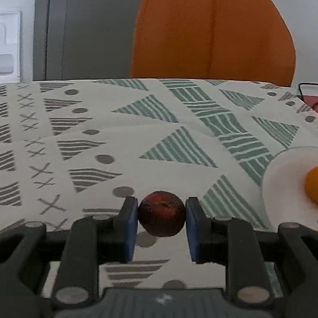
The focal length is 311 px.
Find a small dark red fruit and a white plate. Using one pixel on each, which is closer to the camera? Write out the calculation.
Small dark red fruit: at (162, 213), depth ≈ 13.3 cm
White plate: at (285, 170), depth ≈ 28.4 cm
Compare the depths: 13.3 < 28.4
Answer: small dark red fruit
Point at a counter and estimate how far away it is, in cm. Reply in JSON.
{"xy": [8, 145], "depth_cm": 28.1}
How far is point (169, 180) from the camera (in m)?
0.29
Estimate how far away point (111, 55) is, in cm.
164.4
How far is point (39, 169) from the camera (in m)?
0.26
